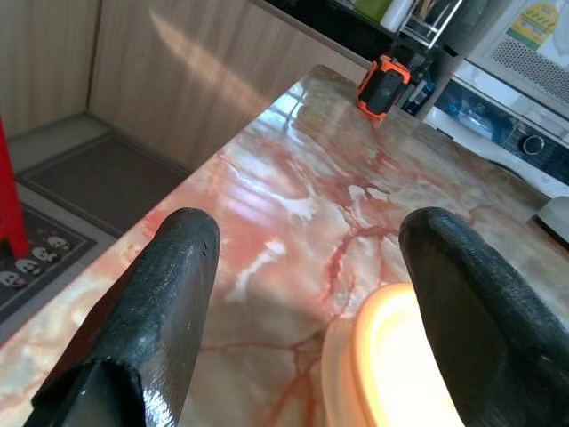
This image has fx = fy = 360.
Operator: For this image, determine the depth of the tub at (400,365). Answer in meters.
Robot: 0.168 meters
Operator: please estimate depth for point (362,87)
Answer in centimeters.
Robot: 68.1 centimeters
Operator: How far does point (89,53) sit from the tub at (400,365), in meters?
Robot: 1.484 meters
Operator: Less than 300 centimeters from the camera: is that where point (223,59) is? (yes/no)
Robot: yes
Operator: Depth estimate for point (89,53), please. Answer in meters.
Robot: 1.261 meters
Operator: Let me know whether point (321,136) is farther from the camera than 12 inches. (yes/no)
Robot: yes
